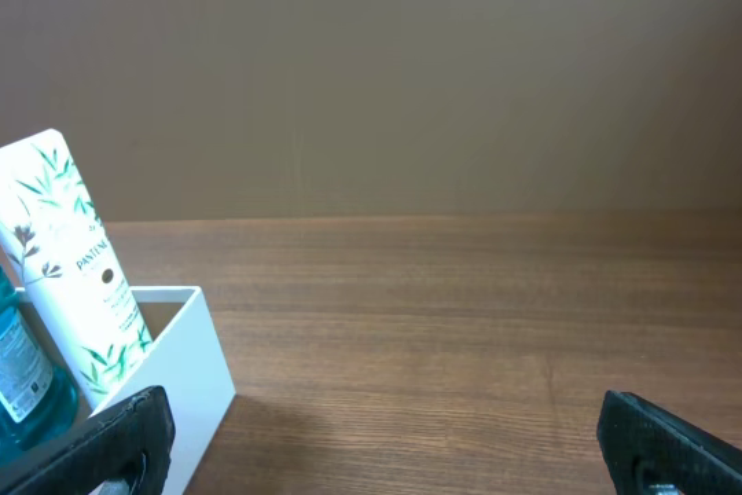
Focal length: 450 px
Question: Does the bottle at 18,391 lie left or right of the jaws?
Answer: Left.

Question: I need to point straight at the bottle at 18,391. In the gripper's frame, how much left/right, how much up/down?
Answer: Left by 24.7 cm and down by 13.4 cm.

